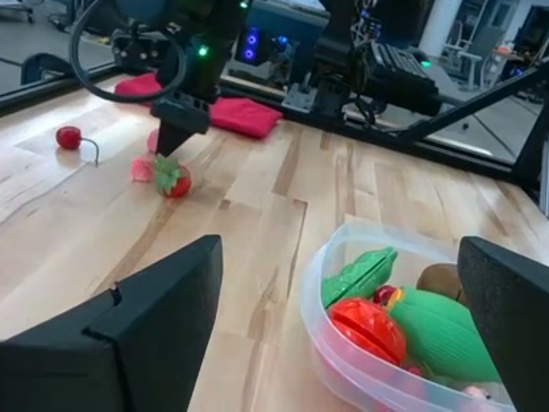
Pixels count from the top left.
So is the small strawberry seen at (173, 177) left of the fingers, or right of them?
I'd say left.
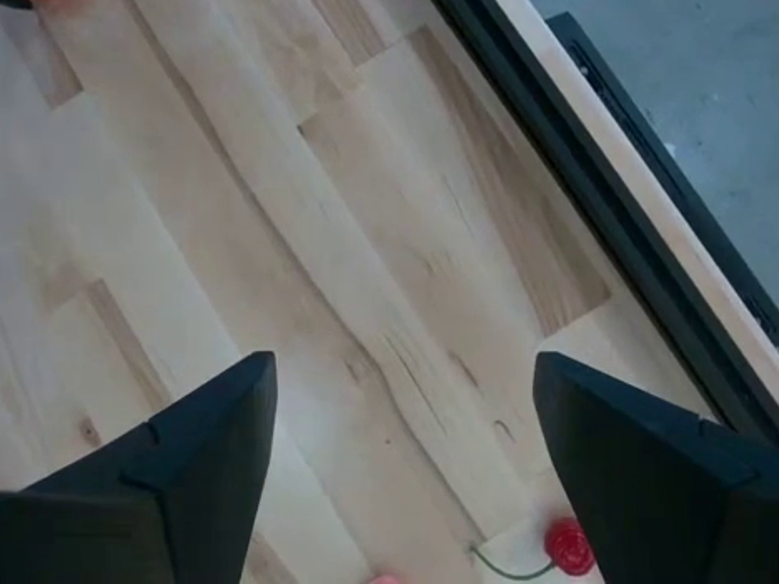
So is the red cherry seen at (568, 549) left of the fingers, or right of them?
I'd say right.
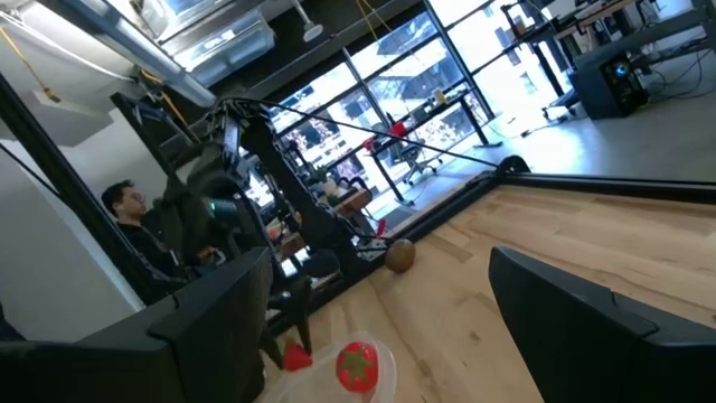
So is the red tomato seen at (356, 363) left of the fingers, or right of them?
I'd say left.
